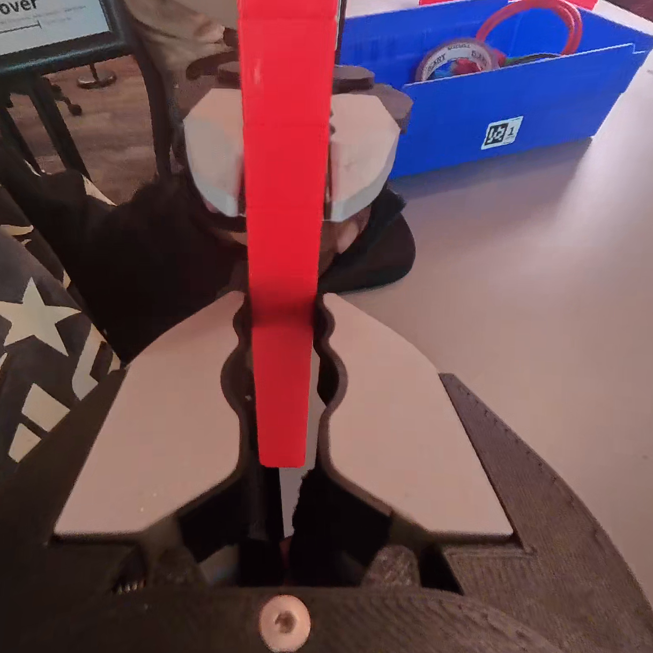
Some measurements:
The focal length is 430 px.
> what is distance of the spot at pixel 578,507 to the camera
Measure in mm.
72 millimetres.
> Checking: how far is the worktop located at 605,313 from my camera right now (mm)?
367 millimetres or so.
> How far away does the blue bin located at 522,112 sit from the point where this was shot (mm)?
I'd say 474 millimetres.
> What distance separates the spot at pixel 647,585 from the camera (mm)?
Its depth is about 243 millimetres.
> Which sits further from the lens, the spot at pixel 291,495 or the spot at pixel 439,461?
It would be the spot at pixel 291,495.
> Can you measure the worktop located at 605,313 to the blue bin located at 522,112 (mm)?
About 238 millimetres, straight-line.
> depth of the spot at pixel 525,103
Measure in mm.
465 millimetres.
